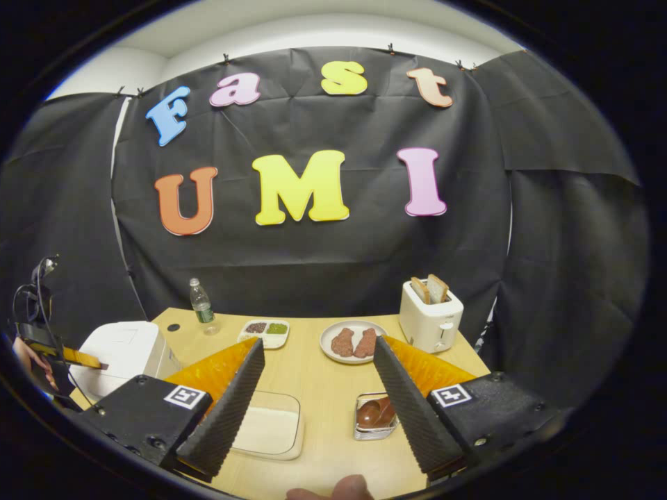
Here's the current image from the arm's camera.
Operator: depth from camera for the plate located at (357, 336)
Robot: 25.0 in
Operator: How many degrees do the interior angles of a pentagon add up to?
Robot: The interior angles of a pentagon add up to 540 degrees.
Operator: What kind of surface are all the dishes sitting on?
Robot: They are sitting on a light wood-coloured table.
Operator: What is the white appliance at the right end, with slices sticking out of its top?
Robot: A toaster with bread
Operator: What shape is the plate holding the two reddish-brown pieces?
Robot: Round
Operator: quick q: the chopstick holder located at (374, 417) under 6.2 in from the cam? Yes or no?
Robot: no
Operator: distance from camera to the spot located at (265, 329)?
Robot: 26.8 in
